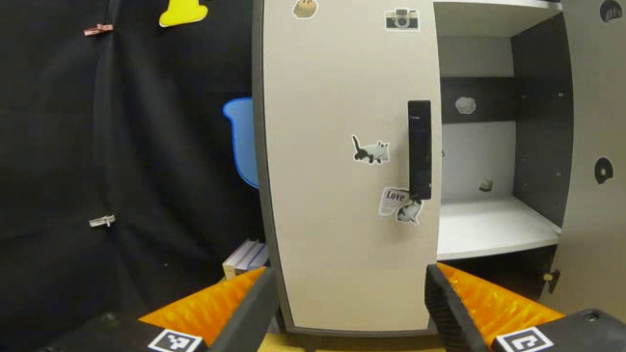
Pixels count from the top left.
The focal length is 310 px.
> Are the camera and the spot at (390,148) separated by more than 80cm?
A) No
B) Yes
A
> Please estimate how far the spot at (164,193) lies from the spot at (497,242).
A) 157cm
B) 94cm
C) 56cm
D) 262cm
B
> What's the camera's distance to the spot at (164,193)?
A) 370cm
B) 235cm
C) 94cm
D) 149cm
C
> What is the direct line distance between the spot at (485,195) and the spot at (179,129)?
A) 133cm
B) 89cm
B
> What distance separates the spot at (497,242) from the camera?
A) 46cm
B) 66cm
A
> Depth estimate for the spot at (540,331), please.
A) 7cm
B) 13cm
A
